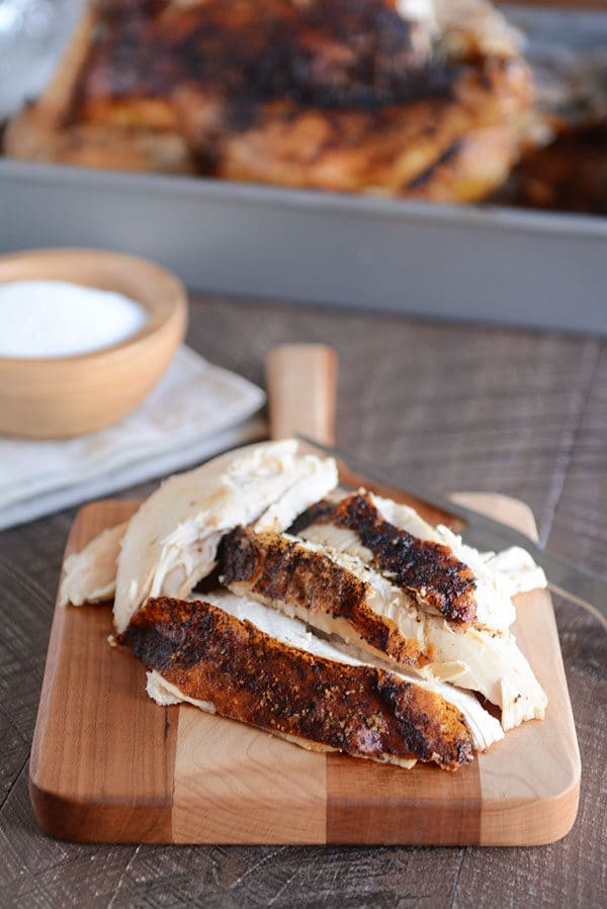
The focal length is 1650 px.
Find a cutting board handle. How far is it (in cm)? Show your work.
Pixel: (301, 390)
Opposite edges: (298, 344), (306, 435)
Span in the image = sqrt((306 - 298)^2 + (435 - 344)^2) = 91 px
Actual span ≈ 4.3 cm
Distance = focal length * actual span / span in the image = 1650 * 4.3 / 91 = 78.0 cm
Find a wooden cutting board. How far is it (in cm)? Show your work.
Pixel: (265, 773)
Opposite edges: (34, 740), (577, 773)
Span in the image = sqrt((577 - 34)^2 + (773 - 740)^2) = 544 px
Actual span ≈ 17.8 cm
Distance = focal length * actual span / span in the image = 1650 * 17.8 / 544 = 54.0 cm
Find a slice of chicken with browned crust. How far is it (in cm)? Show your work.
Pixel: (294, 686)
Opposite edges: (127, 628), (498, 737)
Span in the image = sqrt((498 - 127)^2 + (737 - 628)^2) = 387 px
Actual span ≈ 12.9 cm
Distance = focal length * actual span / span in the image = 1650 * 12.9 / 387 = 55.0 cm
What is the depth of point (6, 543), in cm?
70.4
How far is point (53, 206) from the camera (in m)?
0.915
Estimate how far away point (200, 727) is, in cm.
55.5
